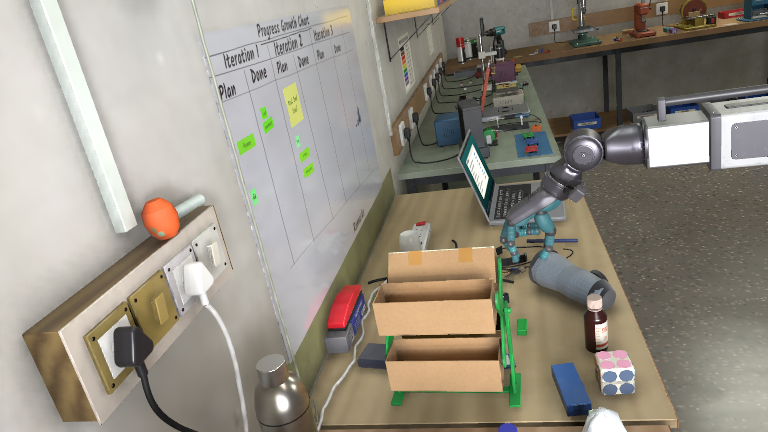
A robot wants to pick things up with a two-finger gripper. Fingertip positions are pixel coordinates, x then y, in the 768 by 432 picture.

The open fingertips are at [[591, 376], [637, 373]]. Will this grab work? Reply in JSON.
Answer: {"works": true}

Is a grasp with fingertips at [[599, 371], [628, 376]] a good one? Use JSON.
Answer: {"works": false, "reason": "too_narrow"}

